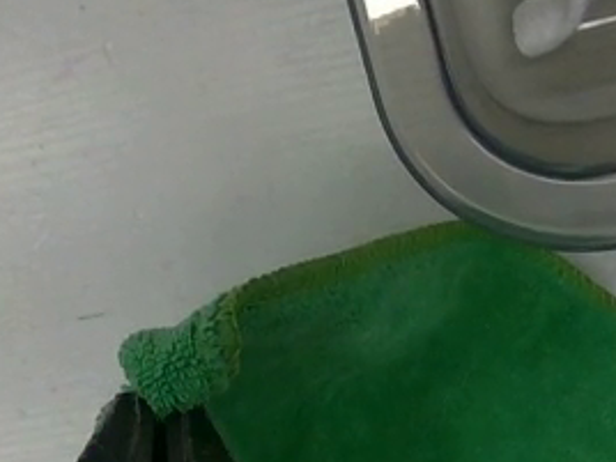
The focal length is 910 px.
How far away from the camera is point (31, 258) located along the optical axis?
0.303 meters

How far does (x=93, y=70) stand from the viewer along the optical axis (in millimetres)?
292

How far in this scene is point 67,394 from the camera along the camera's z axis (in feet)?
1.012

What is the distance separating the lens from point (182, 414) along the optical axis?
0.426 ft

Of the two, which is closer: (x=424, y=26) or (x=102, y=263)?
(x=424, y=26)

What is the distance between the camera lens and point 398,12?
0.635ft

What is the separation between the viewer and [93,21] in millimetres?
290

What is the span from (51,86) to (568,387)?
0.185 meters

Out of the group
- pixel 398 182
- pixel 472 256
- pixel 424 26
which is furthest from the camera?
pixel 398 182

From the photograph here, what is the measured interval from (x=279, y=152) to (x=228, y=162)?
0.054 ft

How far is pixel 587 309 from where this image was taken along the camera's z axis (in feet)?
0.875

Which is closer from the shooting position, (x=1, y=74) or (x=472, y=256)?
(x=472, y=256)

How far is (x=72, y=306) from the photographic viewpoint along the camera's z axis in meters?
0.304

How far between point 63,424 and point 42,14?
0.140m

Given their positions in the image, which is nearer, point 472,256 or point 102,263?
point 472,256

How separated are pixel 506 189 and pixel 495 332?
0.231 ft

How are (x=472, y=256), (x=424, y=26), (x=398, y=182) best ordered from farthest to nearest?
(x=398, y=182)
(x=472, y=256)
(x=424, y=26)

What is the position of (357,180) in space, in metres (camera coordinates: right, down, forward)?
(0.014, -0.015, 0.285)

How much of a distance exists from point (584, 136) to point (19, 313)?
0.623 feet

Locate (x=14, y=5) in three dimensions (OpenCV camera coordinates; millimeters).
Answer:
(-96, -74, 293)

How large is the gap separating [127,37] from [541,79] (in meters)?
0.125

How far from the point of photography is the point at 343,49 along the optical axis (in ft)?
0.920

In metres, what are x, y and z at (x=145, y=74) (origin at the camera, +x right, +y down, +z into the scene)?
(-0.052, -0.050, 0.290)
